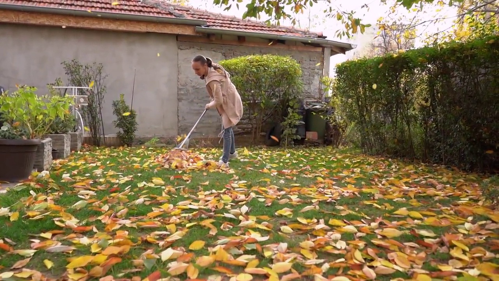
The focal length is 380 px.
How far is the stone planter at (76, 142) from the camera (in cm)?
670.3
